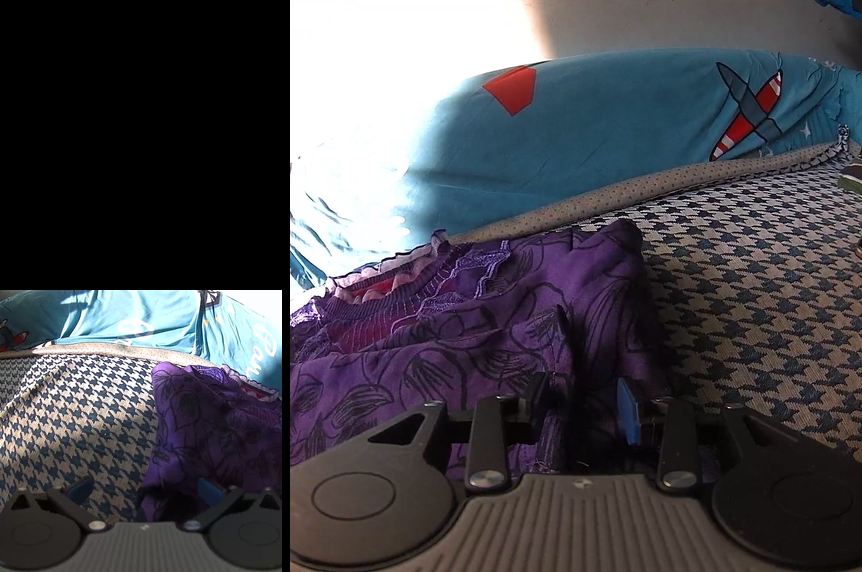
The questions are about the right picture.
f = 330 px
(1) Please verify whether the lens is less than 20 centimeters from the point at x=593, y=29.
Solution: No
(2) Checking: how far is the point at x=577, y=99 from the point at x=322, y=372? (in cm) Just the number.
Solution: 36.5
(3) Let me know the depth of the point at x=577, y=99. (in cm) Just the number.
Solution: 32.3
